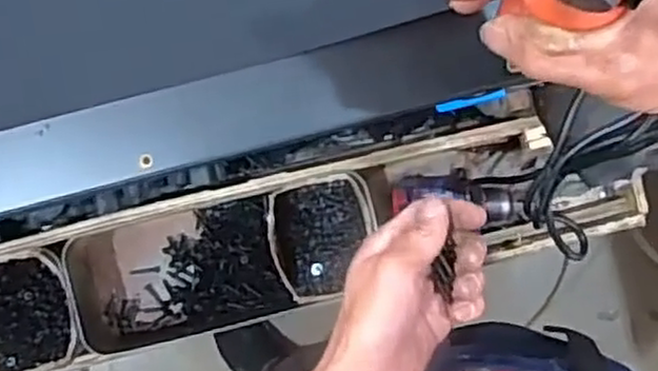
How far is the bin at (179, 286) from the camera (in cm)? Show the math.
Opposite edges: (73, 300), (273, 255)
Actual size ≈ 21.7 cm
Size in the image = √((273 - 73)² + (300 - 255)²) = 205 px
Focal length ≈ 760 px
Depth = focal length × actual size / size in the image = 760 × 21.7 / 205 = 80.4 cm
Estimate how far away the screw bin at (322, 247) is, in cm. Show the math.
Opposite edges: (324, 180), (324, 299)
Actual size ≈ 12.4 cm
Size in the image = 299 - 180 = 119 px
Depth = focal length × actual size / size in the image = 760 × 12.4 / 119 = 79.2 cm
